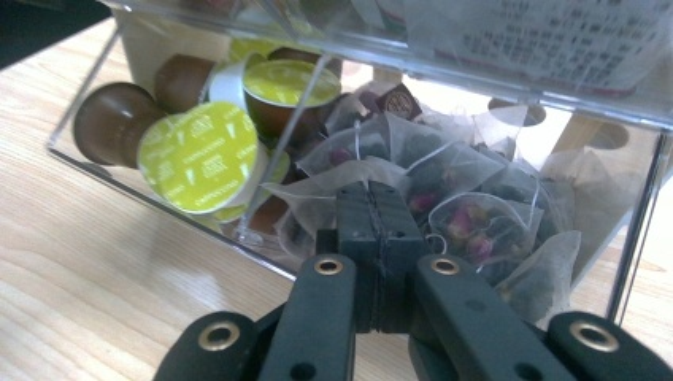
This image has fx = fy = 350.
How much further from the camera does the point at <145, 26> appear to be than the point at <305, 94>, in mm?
43 mm farther.

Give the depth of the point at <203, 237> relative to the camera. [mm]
Around 235 mm.

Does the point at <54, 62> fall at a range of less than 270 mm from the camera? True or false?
False

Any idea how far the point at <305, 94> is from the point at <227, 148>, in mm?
Just about 42 mm.

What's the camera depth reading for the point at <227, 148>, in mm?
The depth is 152 mm.

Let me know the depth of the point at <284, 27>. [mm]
That's 136 mm.

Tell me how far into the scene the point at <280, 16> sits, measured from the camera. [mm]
Roughly 134 mm.

